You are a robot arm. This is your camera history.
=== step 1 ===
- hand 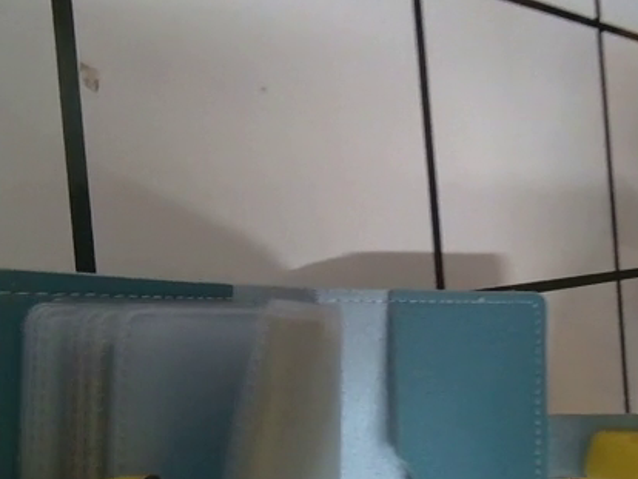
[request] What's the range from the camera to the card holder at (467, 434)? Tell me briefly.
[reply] Around 159 mm.
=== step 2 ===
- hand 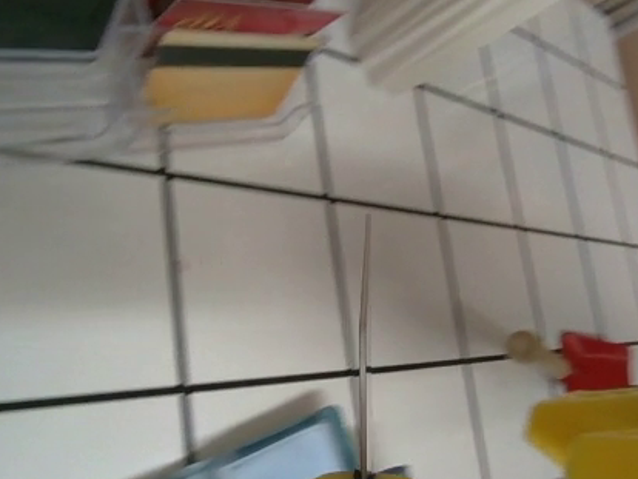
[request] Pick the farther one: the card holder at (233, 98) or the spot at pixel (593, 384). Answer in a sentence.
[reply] My answer is the spot at pixel (593, 384).
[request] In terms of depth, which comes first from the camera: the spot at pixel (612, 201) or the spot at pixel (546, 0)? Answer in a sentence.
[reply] The spot at pixel (546, 0) is closer to the camera.
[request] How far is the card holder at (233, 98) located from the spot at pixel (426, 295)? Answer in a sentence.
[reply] That's roughly 170 mm.
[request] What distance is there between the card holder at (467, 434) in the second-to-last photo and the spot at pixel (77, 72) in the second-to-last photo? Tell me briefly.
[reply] Close to 127 mm.
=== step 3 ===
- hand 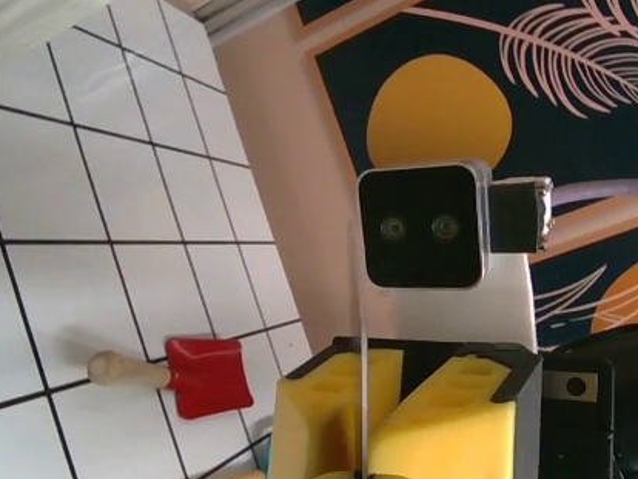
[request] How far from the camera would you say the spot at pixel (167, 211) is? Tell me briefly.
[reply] Estimated at 578 mm.
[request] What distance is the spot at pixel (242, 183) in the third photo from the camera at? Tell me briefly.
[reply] Roughly 740 mm from the viewpoint.
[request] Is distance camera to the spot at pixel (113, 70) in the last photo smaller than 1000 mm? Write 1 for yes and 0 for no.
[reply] 1
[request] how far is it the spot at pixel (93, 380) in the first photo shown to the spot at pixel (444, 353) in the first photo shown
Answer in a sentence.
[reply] They're about 90 mm apart.
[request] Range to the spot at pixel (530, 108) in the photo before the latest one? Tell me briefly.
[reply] Roughly 548 mm from the viewpoint.
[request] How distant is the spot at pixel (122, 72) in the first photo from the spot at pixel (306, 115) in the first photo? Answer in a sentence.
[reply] They're about 46 mm apart.
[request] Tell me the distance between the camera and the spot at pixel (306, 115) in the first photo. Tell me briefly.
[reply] Roughly 159 mm.
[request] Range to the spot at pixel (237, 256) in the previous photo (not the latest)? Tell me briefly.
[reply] Looks like 304 mm.
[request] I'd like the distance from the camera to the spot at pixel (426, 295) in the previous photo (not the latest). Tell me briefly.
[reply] Somewhere near 385 mm.
